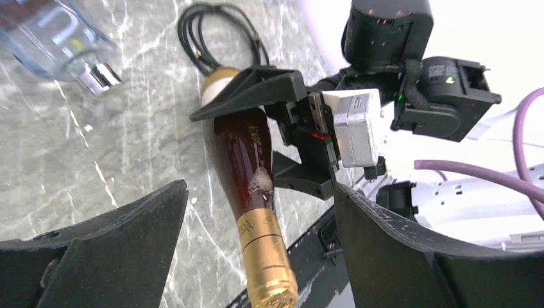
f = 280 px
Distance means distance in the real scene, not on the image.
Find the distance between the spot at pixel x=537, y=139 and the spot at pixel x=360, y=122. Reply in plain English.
Measured in 3D, the distance from the spot at pixel x=537, y=139 to the spot at pixel x=360, y=122 is 24cm.
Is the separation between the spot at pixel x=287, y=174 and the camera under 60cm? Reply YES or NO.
YES
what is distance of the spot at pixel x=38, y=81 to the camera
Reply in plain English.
The distance from the camera to the spot at pixel x=38, y=81 is 28cm.
